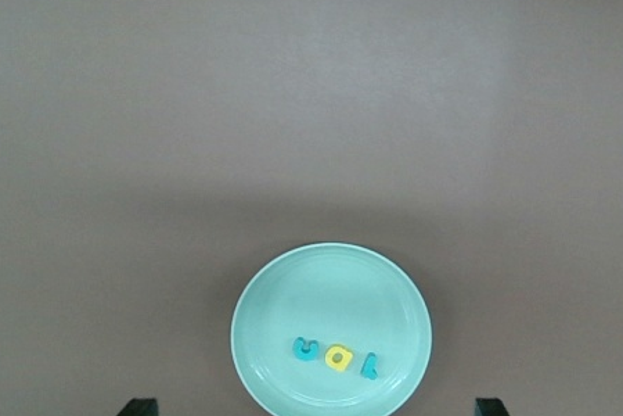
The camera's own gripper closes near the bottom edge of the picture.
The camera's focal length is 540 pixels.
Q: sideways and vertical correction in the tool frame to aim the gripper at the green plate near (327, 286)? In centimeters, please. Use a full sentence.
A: The sideways and vertical offset from the gripper's axis to the green plate near (327, 286) is 1.5 centimeters to the left and 5.1 centimeters down.
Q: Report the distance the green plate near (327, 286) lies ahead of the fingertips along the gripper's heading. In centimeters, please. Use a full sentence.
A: Ignoring sideways offset, the green plate near (327, 286) is ahead of the fingertips along the approach axis by 37.5 centimeters.
